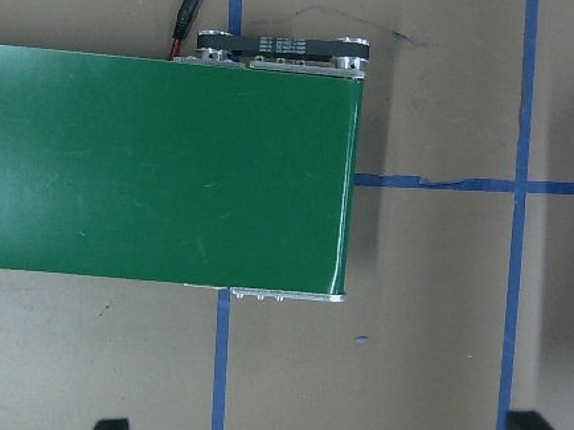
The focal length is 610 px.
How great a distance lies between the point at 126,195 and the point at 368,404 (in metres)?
0.264

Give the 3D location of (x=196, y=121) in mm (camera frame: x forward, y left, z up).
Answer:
(413, 62, 64)

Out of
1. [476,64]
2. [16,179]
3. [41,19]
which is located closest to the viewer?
[16,179]

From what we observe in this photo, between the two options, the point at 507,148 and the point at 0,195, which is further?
the point at 507,148

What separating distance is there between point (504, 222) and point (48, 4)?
1.320 ft

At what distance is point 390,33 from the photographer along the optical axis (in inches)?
19.10

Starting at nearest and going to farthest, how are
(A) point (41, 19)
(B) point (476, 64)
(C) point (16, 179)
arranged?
1. (C) point (16, 179)
2. (A) point (41, 19)
3. (B) point (476, 64)

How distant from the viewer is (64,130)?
1.338ft

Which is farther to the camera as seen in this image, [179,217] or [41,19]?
[41,19]

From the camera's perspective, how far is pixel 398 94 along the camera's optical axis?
1.609 ft

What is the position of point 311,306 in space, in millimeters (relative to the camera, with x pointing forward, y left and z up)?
(501, -20, -74)

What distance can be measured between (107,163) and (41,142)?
0.046m

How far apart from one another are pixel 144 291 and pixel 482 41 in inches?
13.27

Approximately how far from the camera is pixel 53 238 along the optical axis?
413 mm

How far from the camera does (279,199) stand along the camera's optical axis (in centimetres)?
42.2

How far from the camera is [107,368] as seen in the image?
493 mm

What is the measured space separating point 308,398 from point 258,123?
0.774ft

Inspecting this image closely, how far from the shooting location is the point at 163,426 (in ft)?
1.643

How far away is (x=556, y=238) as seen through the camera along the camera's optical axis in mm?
512

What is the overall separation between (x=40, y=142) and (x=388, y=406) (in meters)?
0.343

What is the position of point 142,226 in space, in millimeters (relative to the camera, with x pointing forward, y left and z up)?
(417, 99, -8)

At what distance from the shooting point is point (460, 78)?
49.3 centimetres

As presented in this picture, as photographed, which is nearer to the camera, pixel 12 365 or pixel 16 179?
pixel 16 179
